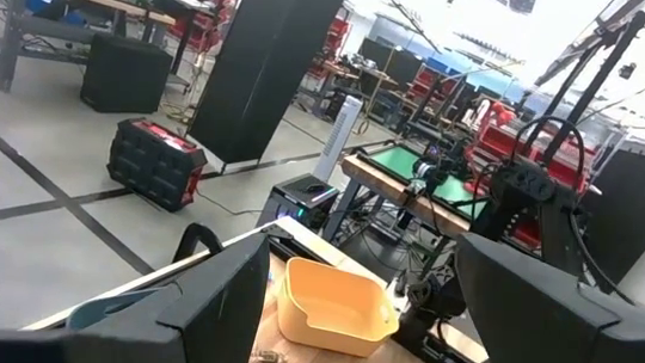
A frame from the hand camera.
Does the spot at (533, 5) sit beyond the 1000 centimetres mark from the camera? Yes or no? No.
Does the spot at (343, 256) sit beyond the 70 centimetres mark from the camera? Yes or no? Yes.
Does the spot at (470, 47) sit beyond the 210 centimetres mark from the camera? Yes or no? Yes.
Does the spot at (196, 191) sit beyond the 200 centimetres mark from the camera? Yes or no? Yes.
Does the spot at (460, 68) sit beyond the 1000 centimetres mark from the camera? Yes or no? No.
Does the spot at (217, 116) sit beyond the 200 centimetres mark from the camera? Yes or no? Yes.
